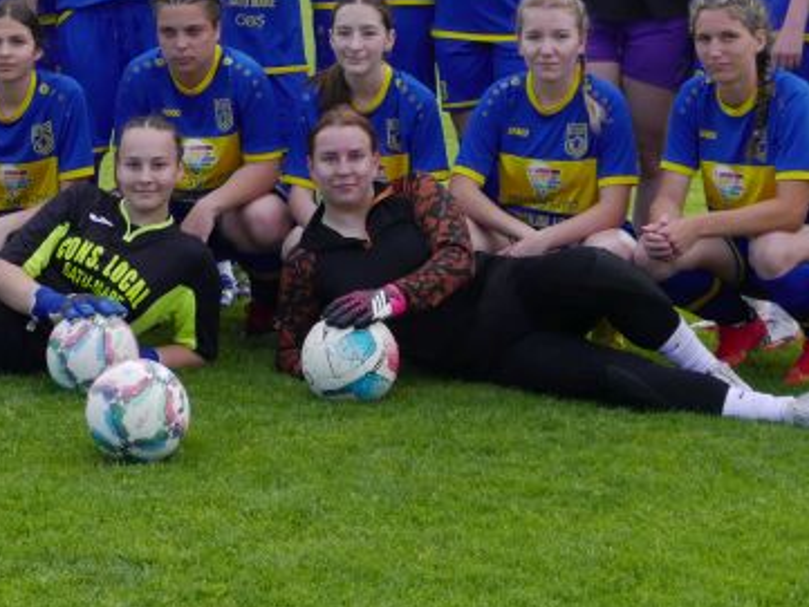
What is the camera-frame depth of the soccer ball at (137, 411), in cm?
374.8
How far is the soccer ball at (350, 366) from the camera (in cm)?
428.5
